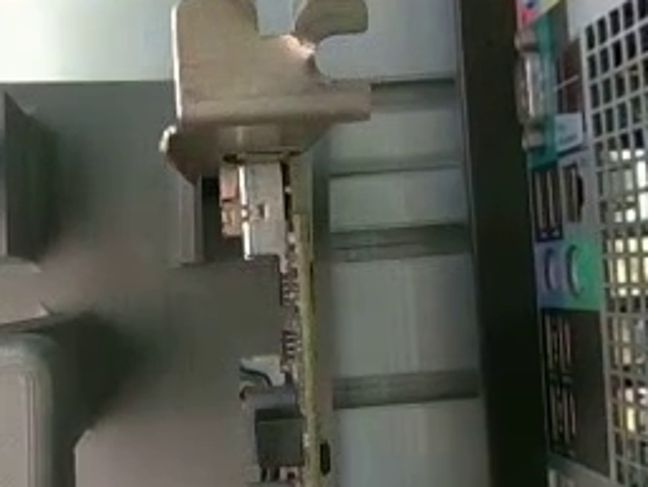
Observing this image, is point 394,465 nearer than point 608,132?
No

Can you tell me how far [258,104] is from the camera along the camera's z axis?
5.37 inches

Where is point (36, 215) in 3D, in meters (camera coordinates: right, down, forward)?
(-0.073, -0.007, 0.247)

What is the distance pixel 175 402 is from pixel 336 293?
0.173 feet

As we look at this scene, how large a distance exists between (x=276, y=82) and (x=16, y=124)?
114 mm

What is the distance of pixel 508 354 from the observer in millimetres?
261

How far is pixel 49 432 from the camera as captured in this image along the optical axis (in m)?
0.122

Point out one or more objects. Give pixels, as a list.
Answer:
- gpu (298, 349)

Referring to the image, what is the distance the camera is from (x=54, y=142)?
25.9 cm

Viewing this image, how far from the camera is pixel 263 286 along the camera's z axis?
26.4 cm

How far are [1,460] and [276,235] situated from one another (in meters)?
0.056

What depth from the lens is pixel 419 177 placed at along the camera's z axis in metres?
0.276

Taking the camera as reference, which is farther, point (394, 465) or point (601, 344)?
point (394, 465)

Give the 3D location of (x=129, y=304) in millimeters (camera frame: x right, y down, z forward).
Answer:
(-52, 16, 260)

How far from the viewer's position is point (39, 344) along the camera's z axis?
0.126 m

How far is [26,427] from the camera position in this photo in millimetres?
120
